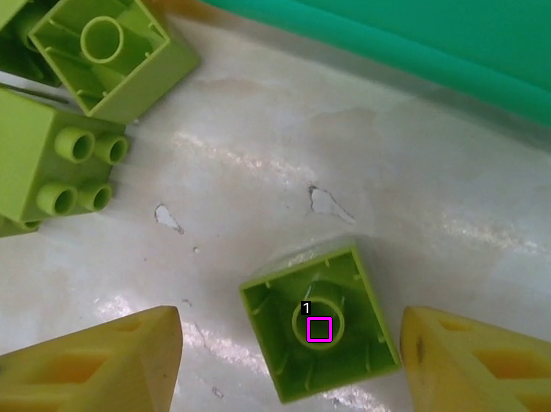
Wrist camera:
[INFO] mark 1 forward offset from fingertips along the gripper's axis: 7 mm
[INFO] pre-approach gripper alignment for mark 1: 7 mm to the right, 8 mm down
